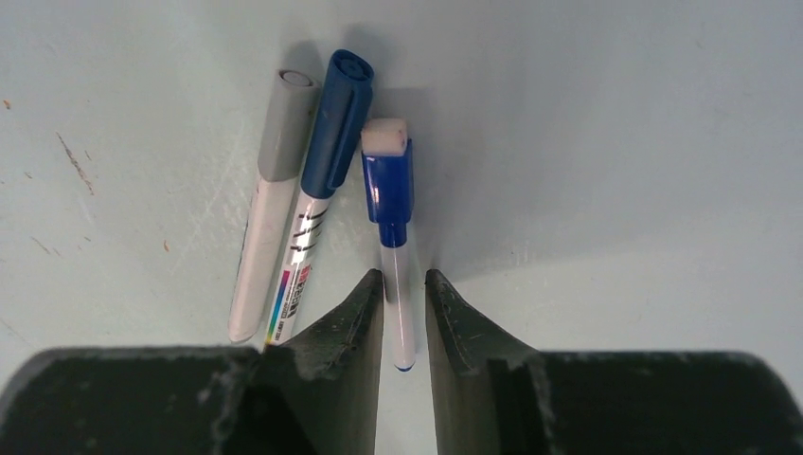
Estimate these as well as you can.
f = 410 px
[INFO] the stubby blue pen cap at x=347, y=95 real width (millimeters): 12
[INFO] the white marker at x=294, y=94 distance from the stubby blue pen cap at x=347, y=95 (millimeters): 15
[INFO] true length of the stubby blue pen cap at x=347, y=95 (millimeters): 41
